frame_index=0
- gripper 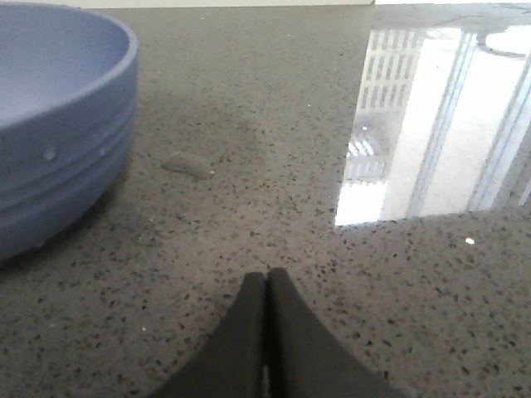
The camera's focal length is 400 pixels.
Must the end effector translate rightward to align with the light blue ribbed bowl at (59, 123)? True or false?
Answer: False
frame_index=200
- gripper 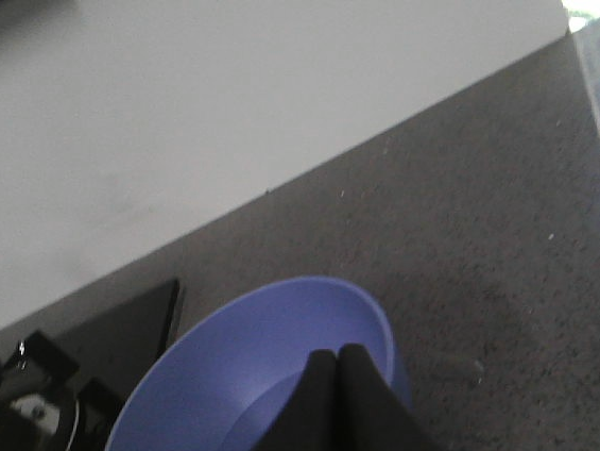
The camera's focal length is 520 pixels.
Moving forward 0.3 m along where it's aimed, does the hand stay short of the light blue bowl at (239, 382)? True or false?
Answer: False
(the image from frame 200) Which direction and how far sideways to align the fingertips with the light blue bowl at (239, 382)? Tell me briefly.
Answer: Roughly 0.057 m to the left.
